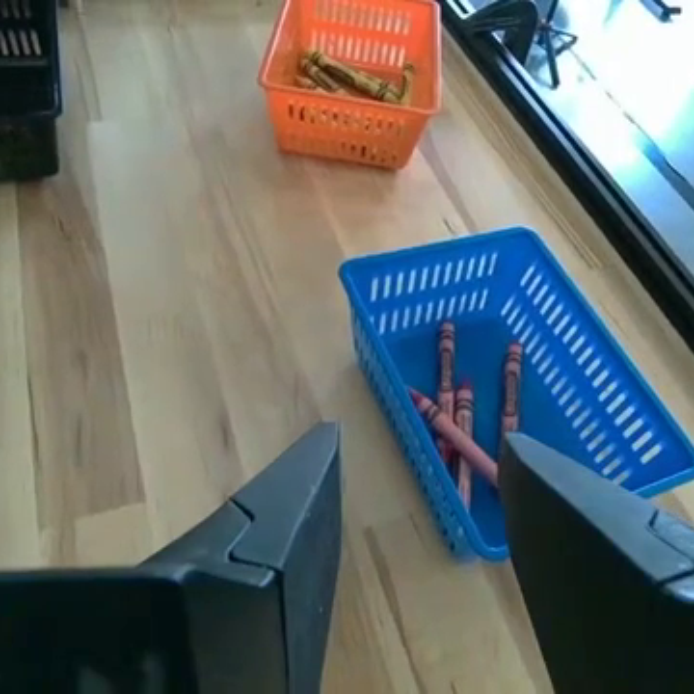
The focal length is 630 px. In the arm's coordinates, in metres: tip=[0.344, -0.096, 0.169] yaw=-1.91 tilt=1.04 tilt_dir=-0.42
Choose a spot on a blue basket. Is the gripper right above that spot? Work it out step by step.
Blue basket: pixel (521, 367)
Going straight down, the gripper lands at: (342, 674)
Gap right in the image ≈ 0.091 m
Gap up in the image ≈ 0.154 m
Image right, in the arm's axes = (cos(yaw), sin(yaw)) = (cos(-1.91), sin(-1.91)) = (-0.333, -0.943)
Image up, in the arm's axes = (-sin(yaw), cos(yaw)) = (0.943, -0.333)
Move = gap right × image right + gap up × image up = 0.091 × (-0.333, -0.943) + 0.154 × (0.943, -0.333) = (0.115, -0.137) m
Target = tip + move = (0.344, -0.096) + (0.115, -0.137) = (0.459, -0.233) m
Distance to move = √(0.115² + (-0.137)²) = 0.179 m
Lined up (within 0.02 m)? 0.179 ≥ 0.02, so no
